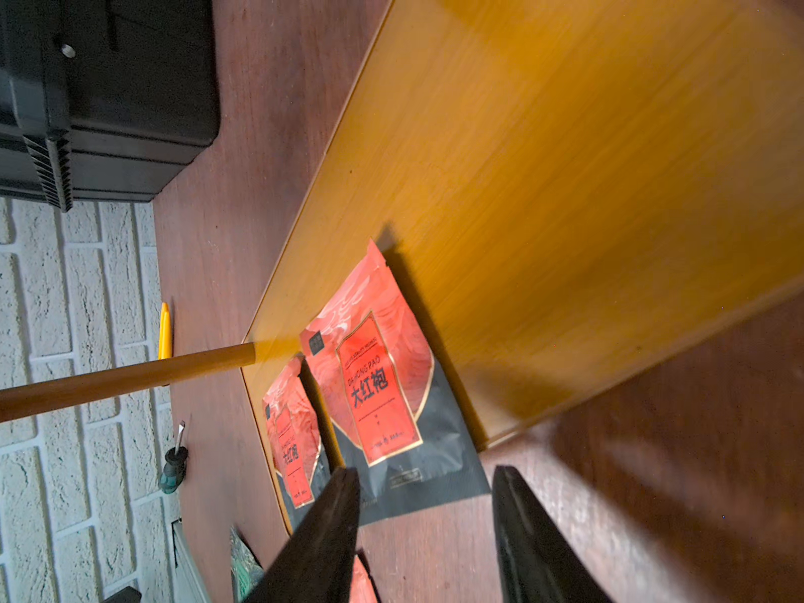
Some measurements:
Prompt: Compared with the jaws, is the black toolbox at (90, 99) on the left or the right?
Response: left

Prompt: Teleop check — nudging the hand 8.9 cm forward, would it still be short of the black toolbox at (90, 99)? (yes/no)
Response: yes

Prompt: In the image, to point at the black toolbox at (90, 99), up or down for the end effector?
Response: up

